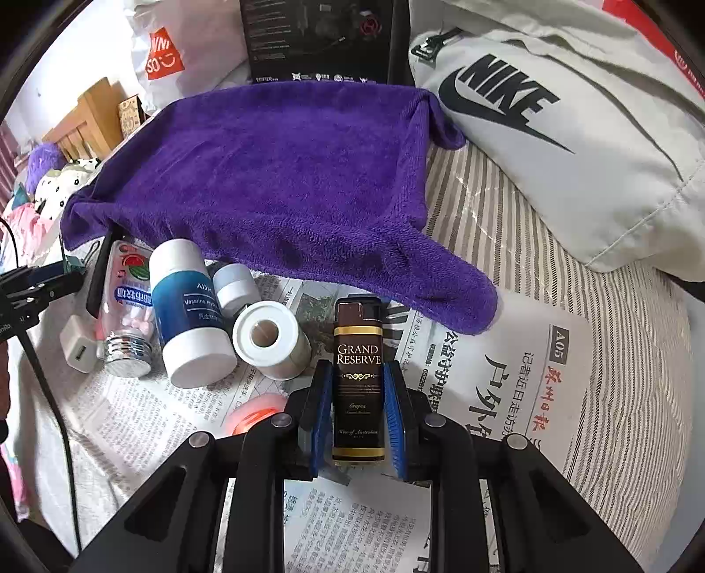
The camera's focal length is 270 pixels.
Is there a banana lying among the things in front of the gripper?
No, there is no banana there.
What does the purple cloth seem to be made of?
Soft, fluffy terry-like fabric
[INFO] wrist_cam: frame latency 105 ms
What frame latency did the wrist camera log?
105 ms
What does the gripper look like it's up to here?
It seems to be picking up or setting down the small dark item labelled Grand Reserve.
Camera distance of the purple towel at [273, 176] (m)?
0.185
